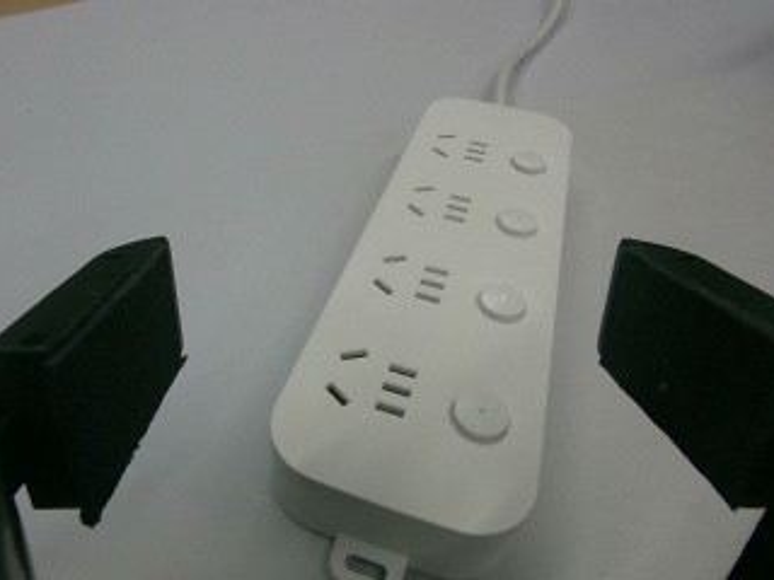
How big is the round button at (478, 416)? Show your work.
Physical span ≈ 1.5 cm
Edges: (453, 416), (509, 416)
Apparent span = 509 - 453 = 56 px
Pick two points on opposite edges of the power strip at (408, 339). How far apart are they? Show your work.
Physical span ≈ 7.1 cm
Edges: (315, 330), (550, 354)
Apparent span = √((550 - 315)² + (354 - 330)²) = 236 px
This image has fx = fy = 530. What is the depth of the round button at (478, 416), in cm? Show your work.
Distance from the camera = focal length × physical span / apparent span = 530 × 1.5 / 56 = 14.2 cm
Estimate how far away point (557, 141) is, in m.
0.24
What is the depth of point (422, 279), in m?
0.18
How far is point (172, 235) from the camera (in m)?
0.23
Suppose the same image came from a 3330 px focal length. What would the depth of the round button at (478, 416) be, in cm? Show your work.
Distance from the camera = focal length × physical span / apparent span = 3330 × 1.5 / 56 = 89.2 cm
